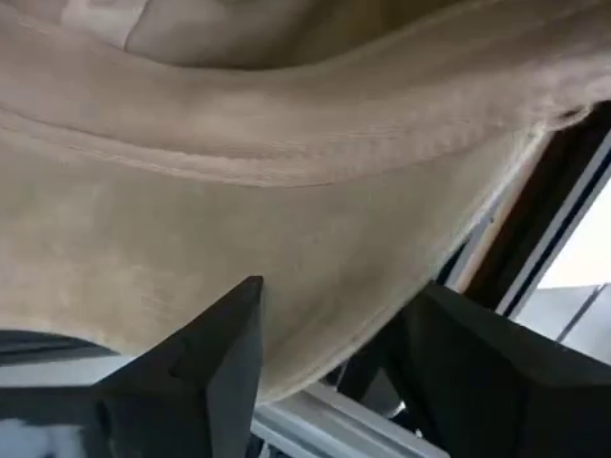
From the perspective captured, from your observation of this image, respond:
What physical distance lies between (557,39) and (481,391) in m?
0.073

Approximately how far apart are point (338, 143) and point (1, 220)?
0.103 m

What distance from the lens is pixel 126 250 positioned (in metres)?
0.137

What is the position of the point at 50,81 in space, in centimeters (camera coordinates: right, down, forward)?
(-6.8, -3.9, 11.0)

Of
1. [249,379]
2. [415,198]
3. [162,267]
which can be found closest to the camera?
[249,379]

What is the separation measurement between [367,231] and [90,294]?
96 mm

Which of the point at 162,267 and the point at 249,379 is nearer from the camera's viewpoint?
the point at 249,379

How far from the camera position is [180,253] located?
0.134 meters

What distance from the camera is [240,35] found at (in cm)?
11.6

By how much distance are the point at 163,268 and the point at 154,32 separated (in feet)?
0.232

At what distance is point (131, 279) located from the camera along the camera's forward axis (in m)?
0.140

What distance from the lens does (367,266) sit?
0.378 feet

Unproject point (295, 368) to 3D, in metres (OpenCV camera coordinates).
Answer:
(-0.003, 0.040, 0.119)

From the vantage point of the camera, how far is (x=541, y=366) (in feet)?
0.203

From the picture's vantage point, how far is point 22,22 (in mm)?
103

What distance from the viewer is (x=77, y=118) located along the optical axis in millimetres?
115

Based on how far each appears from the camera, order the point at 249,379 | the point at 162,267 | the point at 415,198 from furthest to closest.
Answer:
the point at 162,267, the point at 415,198, the point at 249,379

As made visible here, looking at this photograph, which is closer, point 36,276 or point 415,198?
point 415,198

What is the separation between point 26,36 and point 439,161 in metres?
0.109

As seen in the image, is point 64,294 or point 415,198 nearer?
point 415,198

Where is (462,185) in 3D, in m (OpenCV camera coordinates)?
(0.039, -0.011, 0.104)

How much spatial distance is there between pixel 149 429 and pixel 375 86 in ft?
0.294

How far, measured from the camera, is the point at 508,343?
69 millimetres
